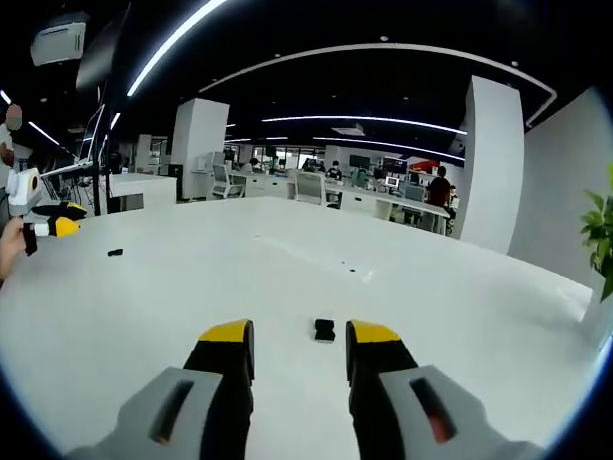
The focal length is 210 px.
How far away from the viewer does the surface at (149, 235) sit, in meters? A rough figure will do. 0.38
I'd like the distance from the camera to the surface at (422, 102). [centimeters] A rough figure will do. 287
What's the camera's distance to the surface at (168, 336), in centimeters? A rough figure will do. 16
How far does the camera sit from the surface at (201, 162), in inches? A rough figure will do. 158
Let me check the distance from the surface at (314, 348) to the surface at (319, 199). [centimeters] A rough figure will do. 235
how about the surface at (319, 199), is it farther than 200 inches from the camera No.
